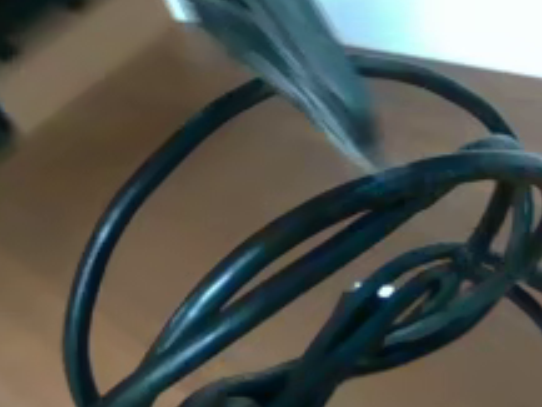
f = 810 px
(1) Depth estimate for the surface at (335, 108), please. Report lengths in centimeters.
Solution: 12.7 centimetres
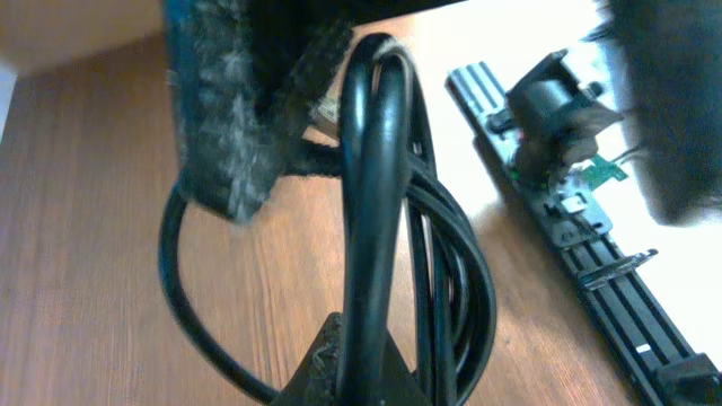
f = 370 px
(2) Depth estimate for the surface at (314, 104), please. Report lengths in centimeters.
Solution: 9.6 centimetres
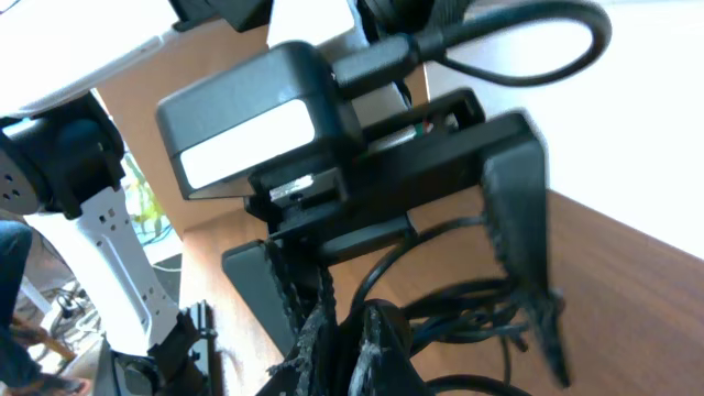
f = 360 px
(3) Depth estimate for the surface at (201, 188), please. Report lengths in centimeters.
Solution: 8.6 centimetres
